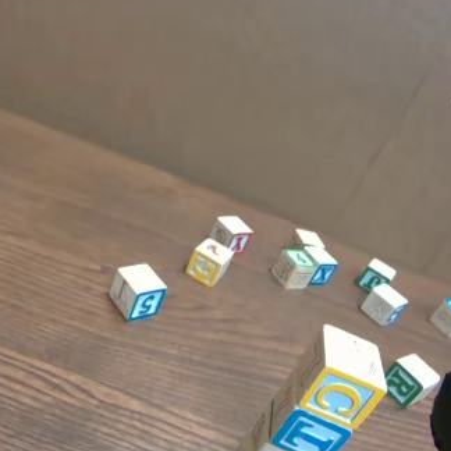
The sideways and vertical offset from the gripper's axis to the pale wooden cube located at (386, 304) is 20.4 centimetres to the right and 19.8 centimetres down.
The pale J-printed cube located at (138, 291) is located 24.6 centimetres from the end effector's fingertips.
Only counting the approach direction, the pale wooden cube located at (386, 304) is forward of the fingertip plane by 32.3 centimetres.
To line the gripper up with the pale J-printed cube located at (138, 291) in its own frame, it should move 3.9 centimetres to the left and 11.3 centimetres down.
